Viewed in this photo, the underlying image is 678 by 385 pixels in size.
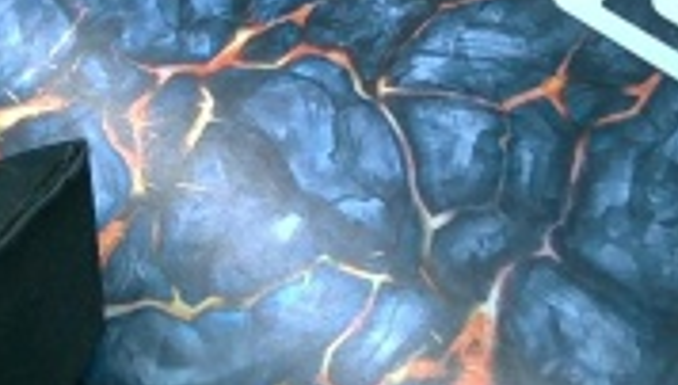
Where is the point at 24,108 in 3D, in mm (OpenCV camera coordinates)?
(-45, -12, 119)

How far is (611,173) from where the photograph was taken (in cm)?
11.2

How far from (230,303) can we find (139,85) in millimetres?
36

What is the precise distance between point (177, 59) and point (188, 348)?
0.144 ft

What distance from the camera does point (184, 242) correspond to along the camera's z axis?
109 mm

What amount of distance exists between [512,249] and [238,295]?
1.40 inches

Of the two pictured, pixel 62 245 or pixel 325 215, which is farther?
pixel 325 215

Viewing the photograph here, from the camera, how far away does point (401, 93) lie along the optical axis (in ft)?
0.39

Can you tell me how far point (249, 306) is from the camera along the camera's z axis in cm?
10.5

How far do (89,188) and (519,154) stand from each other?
5.7 cm

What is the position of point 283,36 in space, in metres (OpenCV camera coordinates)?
(-0.008, -0.024, 0.124)

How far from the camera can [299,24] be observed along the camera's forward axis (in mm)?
125

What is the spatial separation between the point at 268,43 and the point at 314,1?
0.034 feet

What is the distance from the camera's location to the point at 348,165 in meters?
0.11

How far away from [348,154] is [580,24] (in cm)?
4.2

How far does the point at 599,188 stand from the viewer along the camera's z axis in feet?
0.36

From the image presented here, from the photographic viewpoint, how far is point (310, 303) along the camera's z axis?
4.14 inches

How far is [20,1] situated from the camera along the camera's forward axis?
128mm

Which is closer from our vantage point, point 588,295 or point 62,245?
point 62,245

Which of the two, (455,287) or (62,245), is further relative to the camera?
(455,287)

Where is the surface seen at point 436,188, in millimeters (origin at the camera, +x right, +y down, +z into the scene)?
(13, -1, 112)
